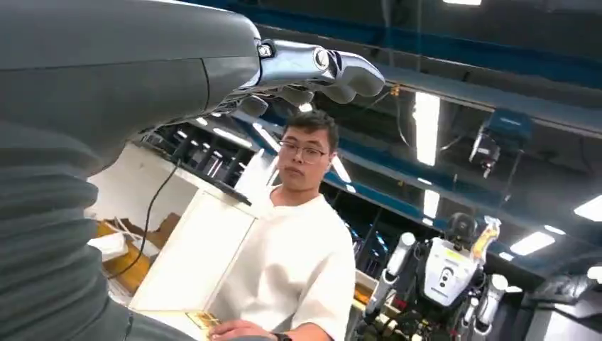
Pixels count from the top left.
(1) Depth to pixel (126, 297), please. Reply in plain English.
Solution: From the lens, pixel (126, 297) is about 0.474 m away.
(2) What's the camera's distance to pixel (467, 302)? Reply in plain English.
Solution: The camera depth at pixel (467, 302) is 1.568 m.
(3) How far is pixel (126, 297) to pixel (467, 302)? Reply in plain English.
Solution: Measured in 3D, the distance from pixel (126, 297) to pixel (467, 302) is 1.641 m.
